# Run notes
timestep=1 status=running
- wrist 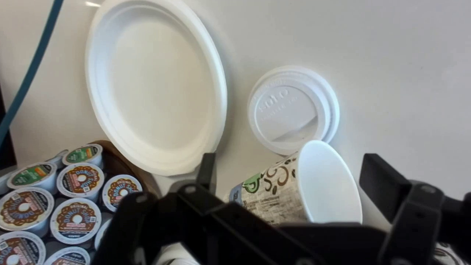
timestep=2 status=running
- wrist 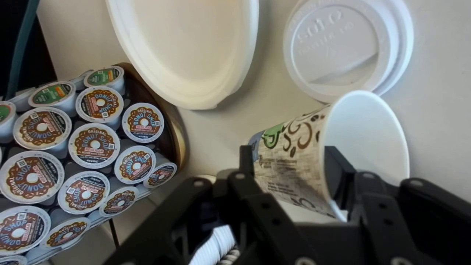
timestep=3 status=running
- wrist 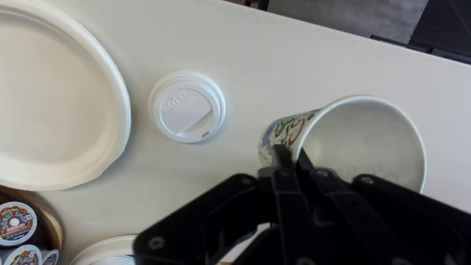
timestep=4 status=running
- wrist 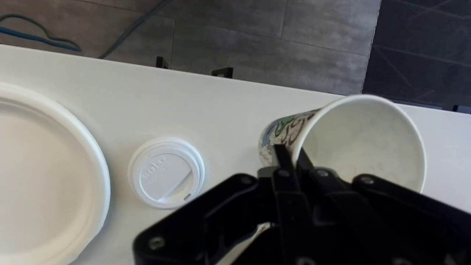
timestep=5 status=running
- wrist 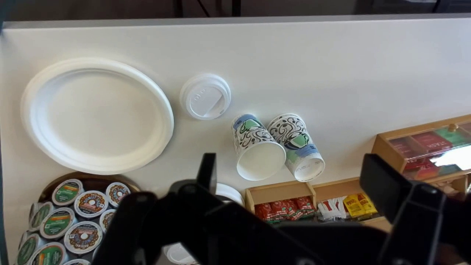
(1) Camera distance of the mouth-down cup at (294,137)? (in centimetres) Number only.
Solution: 50.5
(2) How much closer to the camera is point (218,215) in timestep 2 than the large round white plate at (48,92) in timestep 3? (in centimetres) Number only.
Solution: 18.9
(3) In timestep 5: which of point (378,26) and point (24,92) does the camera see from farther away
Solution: point (378,26)
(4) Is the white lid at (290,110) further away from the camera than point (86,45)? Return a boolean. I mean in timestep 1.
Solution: false
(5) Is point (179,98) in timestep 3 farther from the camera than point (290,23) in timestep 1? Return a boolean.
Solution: true
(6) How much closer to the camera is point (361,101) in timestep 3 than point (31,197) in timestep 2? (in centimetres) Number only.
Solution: 8.9
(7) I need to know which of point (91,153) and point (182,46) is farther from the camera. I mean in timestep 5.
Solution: point (91,153)
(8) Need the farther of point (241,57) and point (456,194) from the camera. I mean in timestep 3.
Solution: point (456,194)
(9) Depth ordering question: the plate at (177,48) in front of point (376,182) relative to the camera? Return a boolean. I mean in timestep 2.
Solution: false
